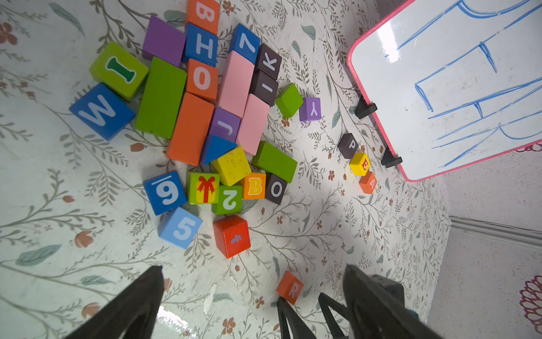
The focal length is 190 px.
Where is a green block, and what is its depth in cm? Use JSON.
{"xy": [117, 69], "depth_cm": 14.4}
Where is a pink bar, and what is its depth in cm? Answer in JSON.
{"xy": [257, 110], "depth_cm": 22.0}
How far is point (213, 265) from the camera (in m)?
0.216
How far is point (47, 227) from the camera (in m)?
0.141
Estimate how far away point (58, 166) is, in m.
0.142
